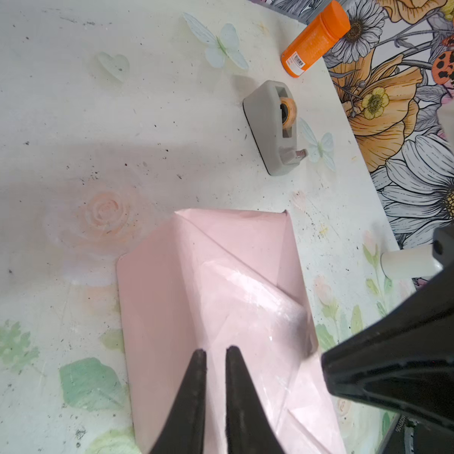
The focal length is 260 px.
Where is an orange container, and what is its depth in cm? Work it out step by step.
Pixel: (329, 25)
Edge pixels: (304, 29), (326, 51)
Size in pixels = sqrt((326 - 304)**2 + (51 - 29)**2) = 31 px
Physical size ~ 5.1 cm
Depth = focal length * physical size / size in pixels = 260 * 5.1 / 31 = 42.8 cm
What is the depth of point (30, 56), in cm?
23.1
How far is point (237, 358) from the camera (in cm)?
8.6
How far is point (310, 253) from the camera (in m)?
0.381
